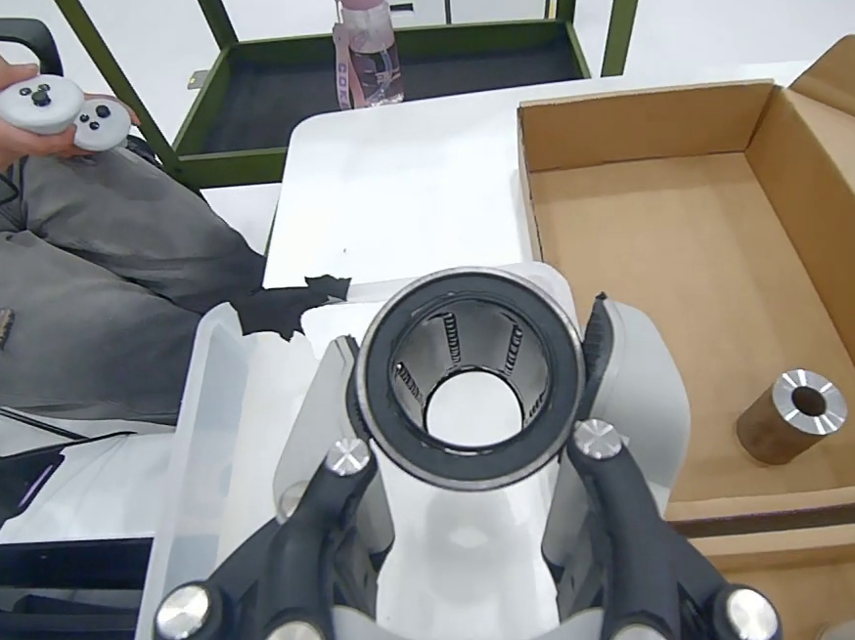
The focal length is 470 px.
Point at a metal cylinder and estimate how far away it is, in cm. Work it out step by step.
Pixel: (802, 408)
Edge pixels: (754, 457), (830, 381)
Apparent size = √((830 - 754)² + (457 - 381)²) = 107 px
Real size ≈ 6.0 cm
Distance from the camera = focal length × real size / apparent size = 470 × 6.0 / 107 = 26.4 cm
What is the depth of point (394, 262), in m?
0.386
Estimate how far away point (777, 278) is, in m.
0.342
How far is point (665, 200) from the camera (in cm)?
39.0
